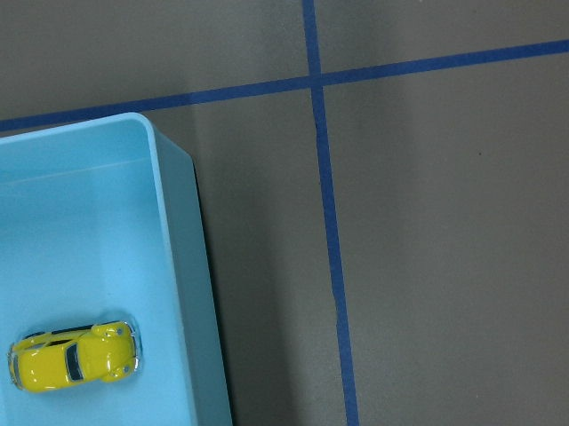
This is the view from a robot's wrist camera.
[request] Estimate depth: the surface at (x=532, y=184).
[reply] Approx. 13.3 inches
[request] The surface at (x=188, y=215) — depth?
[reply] Approx. 12.5 inches
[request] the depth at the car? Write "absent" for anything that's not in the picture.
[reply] Approx. 13.0 inches
